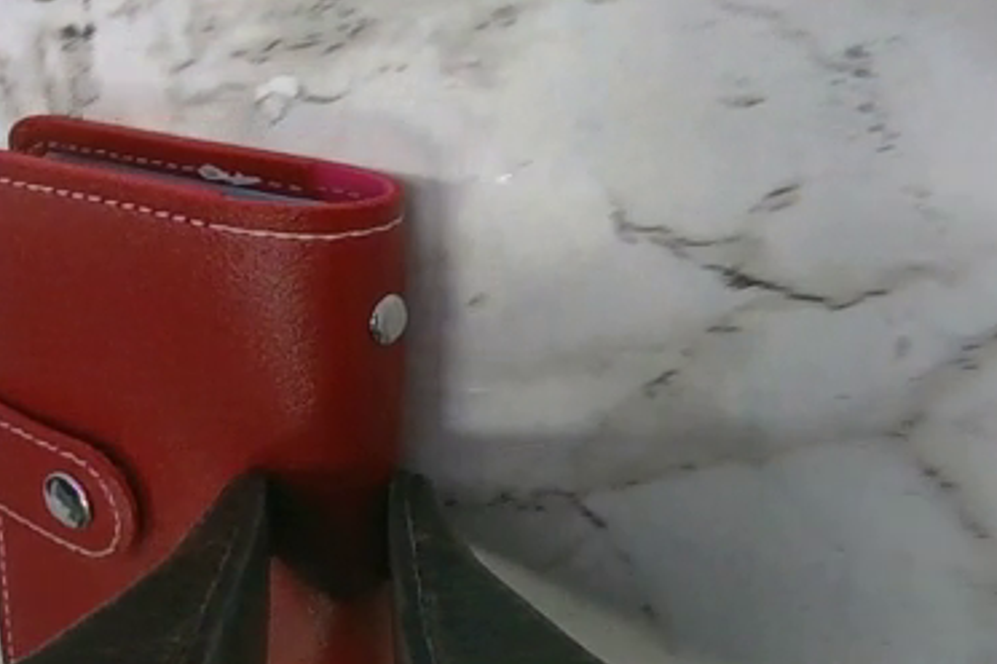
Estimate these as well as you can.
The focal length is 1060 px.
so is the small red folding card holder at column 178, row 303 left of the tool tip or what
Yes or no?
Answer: Yes
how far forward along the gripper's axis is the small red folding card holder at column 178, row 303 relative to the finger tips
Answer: 0.014 m
